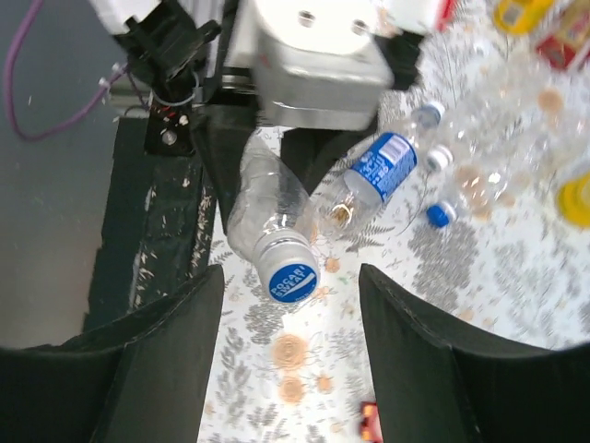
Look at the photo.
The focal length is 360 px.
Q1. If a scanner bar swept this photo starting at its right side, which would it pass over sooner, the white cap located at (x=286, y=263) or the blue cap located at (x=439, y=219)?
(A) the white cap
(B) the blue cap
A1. B

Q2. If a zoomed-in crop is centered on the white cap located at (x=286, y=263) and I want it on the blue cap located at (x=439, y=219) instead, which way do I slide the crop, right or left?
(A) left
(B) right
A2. B

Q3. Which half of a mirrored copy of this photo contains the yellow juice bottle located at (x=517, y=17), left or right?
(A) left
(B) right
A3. A

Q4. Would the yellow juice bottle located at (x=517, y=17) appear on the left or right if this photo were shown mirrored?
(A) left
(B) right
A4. A

